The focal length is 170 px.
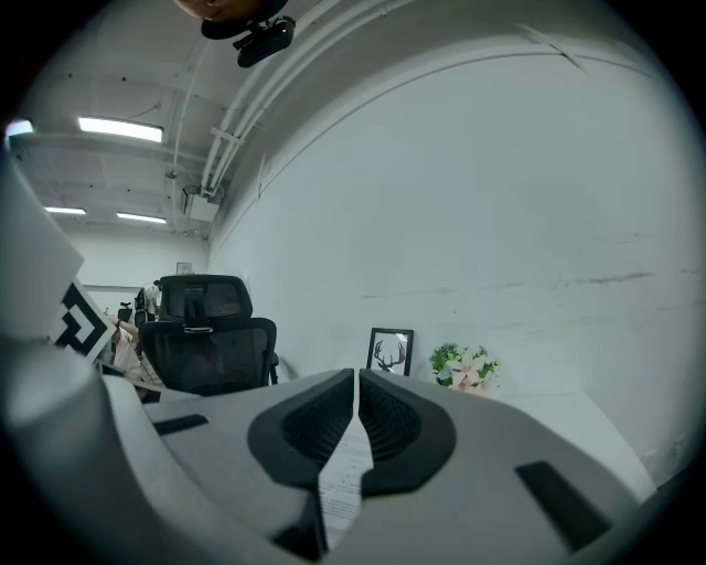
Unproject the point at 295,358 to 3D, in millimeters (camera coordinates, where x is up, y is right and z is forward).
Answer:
(-422, -355, 897)

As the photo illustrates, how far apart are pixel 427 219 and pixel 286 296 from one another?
87.3 centimetres

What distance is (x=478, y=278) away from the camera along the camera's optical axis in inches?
16.08

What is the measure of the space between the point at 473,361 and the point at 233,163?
4.05 m

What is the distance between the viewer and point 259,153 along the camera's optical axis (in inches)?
67.60

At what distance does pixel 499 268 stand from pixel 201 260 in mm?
5551

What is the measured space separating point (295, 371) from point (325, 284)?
1.875 feet

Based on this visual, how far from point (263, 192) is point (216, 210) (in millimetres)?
2274

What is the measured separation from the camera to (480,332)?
0.39 m

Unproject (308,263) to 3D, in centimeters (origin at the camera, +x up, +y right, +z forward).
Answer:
(12.2, -25.4, 86.7)

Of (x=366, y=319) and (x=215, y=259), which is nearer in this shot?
(x=366, y=319)

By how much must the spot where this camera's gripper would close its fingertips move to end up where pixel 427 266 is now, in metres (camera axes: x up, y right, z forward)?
(0.115, 0.234, 0.395)

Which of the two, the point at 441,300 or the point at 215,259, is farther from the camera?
the point at 215,259

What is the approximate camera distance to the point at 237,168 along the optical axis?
2.38 meters

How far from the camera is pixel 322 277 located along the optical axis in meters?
0.79

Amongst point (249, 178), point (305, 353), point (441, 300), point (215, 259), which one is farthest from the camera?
point (215, 259)

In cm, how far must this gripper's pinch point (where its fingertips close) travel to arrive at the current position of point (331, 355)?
68.1

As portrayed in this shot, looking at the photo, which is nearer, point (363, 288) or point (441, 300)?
point (441, 300)

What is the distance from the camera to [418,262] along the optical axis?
0.52 m

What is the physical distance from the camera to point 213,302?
1.429 ft

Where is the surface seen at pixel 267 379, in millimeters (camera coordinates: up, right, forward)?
(-401, -380, 613)

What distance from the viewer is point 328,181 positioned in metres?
0.82

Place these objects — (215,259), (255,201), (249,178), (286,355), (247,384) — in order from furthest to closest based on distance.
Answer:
(215,259)
(249,178)
(255,201)
(286,355)
(247,384)

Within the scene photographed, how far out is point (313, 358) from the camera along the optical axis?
79.7cm

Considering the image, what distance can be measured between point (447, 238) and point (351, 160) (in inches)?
24.94

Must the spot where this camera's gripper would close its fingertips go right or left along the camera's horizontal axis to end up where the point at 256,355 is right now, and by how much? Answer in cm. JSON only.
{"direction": "left", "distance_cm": 37.7}

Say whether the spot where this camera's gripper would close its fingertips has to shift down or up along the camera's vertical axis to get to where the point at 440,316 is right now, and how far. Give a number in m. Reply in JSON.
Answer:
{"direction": "down", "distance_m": 0.038}
